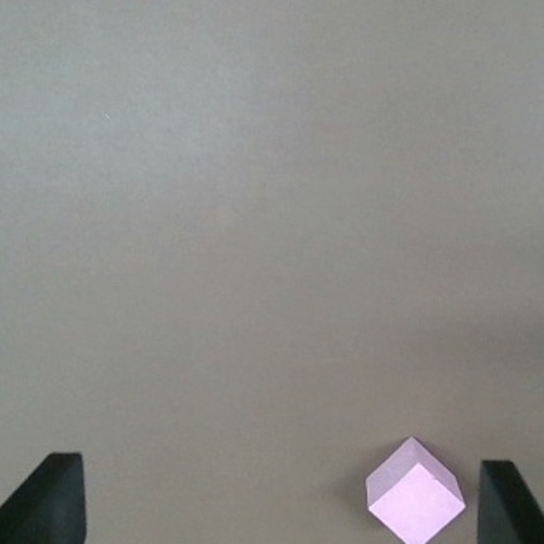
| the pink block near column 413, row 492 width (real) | 77 millimeters |
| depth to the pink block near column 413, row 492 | 595 millimeters |
